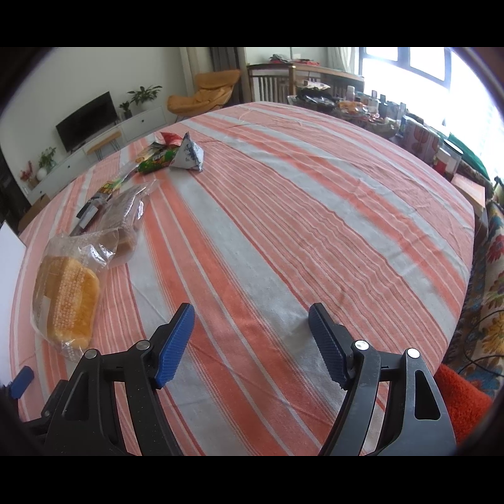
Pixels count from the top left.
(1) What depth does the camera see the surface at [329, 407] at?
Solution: roughly 82 millimeters
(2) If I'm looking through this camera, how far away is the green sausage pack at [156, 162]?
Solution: roughly 248 millimeters
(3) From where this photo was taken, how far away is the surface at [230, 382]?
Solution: roughly 99 millimeters
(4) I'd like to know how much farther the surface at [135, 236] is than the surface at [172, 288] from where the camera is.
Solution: roughly 34 millimeters
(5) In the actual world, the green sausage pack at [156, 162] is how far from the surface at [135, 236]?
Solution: roughly 146 millimeters
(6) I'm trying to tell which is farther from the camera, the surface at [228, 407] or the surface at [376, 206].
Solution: the surface at [376, 206]
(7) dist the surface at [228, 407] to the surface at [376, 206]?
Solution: roughly 223 millimeters
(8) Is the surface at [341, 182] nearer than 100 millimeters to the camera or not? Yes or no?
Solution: no
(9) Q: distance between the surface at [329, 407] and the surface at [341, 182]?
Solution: roughly 220 millimeters
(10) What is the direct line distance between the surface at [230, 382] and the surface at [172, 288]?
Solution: roughly 82 millimeters
